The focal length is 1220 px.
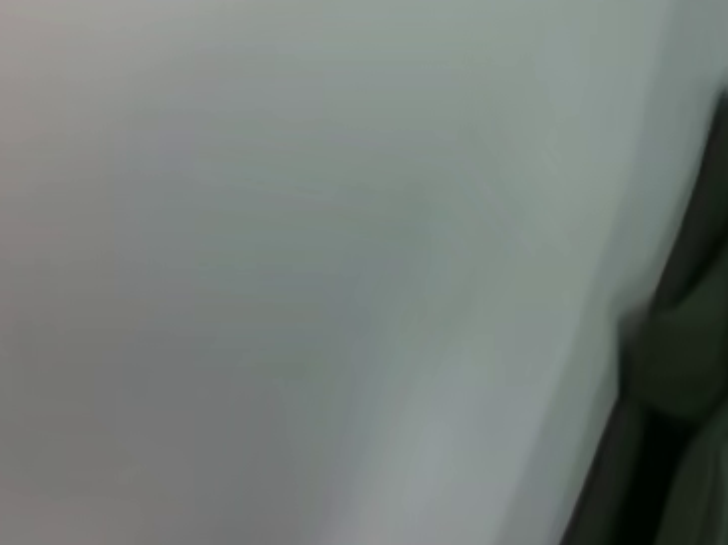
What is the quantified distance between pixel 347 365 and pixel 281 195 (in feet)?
0.09

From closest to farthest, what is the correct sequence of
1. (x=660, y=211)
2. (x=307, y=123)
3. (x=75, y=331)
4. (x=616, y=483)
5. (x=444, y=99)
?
(x=75, y=331) → (x=307, y=123) → (x=444, y=99) → (x=616, y=483) → (x=660, y=211)

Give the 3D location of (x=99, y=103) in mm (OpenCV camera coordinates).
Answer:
(-27, -17, 126)

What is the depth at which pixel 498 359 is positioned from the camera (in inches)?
7.94

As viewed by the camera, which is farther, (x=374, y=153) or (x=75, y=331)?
(x=374, y=153)

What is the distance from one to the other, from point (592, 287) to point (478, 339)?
0.05 meters

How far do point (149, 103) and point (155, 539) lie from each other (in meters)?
0.05

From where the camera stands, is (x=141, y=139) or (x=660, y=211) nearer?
(x=141, y=139)

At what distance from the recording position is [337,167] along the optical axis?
0.532ft

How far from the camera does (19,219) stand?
117mm

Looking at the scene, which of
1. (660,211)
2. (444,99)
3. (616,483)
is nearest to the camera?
(444,99)

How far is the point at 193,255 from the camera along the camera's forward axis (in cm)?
13.7

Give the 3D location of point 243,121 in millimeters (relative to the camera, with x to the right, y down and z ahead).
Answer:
(-14, -18, 146)

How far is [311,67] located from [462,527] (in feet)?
0.25

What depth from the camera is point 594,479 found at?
0.23 m

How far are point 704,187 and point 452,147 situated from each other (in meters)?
0.12

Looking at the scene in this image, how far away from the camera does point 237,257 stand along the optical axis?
144mm

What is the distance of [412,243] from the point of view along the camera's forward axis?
179mm

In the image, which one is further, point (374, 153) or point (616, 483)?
point (616, 483)

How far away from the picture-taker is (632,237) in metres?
0.26

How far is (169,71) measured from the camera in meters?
0.14

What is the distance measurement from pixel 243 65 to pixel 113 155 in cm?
2.5

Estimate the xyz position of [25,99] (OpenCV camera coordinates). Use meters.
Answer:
(-0.032, -0.016, 0.118)
